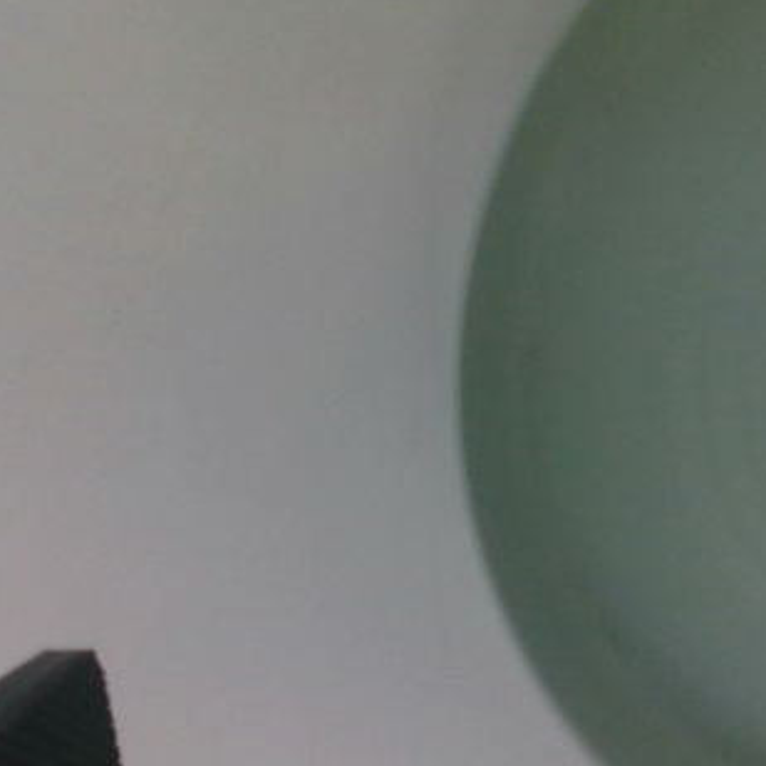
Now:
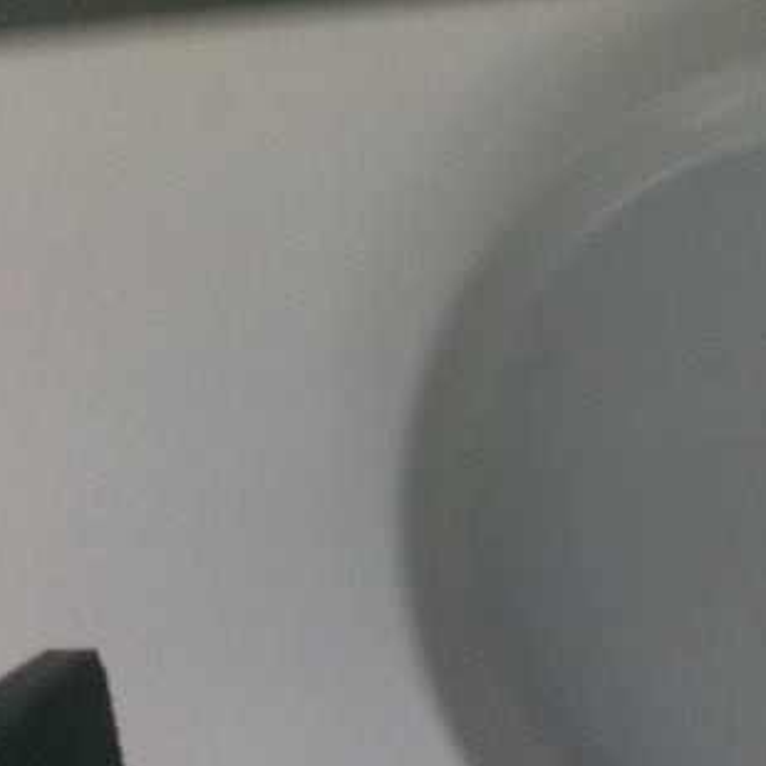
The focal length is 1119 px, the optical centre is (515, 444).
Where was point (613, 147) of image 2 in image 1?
out of view
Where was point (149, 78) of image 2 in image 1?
out of view
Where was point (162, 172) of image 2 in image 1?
out of view
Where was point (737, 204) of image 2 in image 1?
out of view
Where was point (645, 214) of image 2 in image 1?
out of view
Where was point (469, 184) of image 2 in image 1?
out of view
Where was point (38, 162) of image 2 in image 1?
out of view
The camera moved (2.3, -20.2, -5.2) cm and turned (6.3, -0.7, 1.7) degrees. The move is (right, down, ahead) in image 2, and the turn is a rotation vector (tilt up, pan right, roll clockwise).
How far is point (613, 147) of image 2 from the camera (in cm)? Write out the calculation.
Same point in image 1: out of view, so can't triangulate
Estimated depth ≈ 21.7 cm
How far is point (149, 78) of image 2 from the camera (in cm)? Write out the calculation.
Same point in image 1: out of view, so can't triangulate
Estimated depth ≈ 22.5 cm
